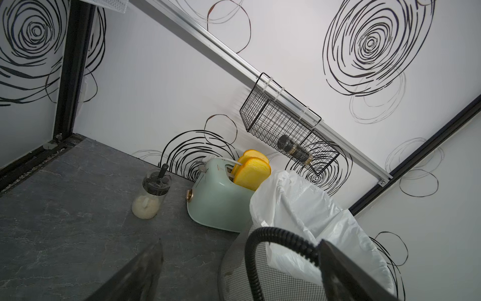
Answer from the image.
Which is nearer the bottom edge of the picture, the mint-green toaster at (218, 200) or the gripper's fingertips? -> The gripper's fingertips are closer to the bottom edge than the mint-green toaster at (218, 200).
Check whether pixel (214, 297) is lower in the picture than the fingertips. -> Yes.
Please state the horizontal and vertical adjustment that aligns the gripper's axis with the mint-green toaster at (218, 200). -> The gripper should go 5.6 cm to the left and 22.4 cm down.
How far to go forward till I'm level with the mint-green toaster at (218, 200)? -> Close to 28.8 cm.
